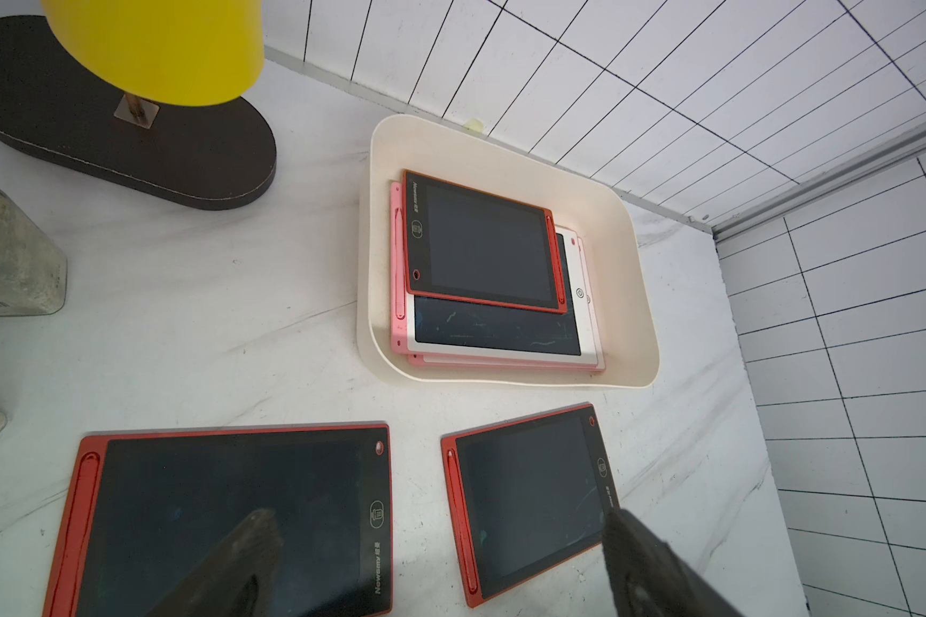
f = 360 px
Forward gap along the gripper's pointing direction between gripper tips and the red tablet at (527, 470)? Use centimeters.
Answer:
Around 22.0 centimeters to go.
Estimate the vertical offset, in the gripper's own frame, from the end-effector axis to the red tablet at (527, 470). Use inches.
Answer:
You'd move 8.9 inches down.
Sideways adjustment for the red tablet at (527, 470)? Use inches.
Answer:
Something like 4.2 inches to the right.
